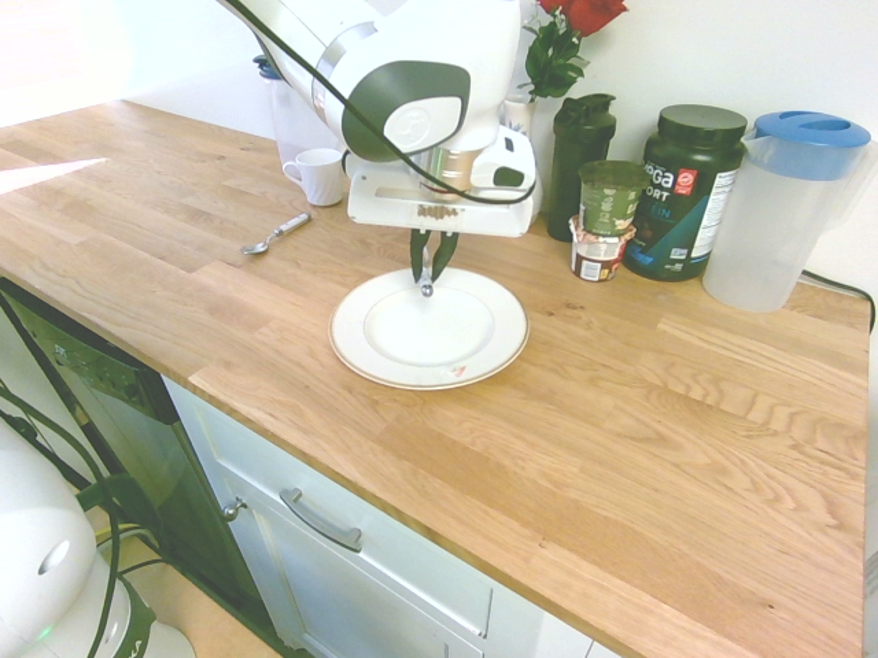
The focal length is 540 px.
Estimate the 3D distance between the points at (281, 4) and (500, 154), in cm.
22.0
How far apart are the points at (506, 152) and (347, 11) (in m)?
0.19
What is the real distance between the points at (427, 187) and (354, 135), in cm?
14.3
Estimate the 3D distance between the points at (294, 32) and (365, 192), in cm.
16.5
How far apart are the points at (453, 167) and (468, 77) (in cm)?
9.5
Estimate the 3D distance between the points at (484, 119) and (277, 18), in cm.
18.3
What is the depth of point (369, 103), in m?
0.39
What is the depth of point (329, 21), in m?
0.40
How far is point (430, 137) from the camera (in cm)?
42.7
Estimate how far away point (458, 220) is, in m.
0.58
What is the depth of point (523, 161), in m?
0.52
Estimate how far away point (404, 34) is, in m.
0.39
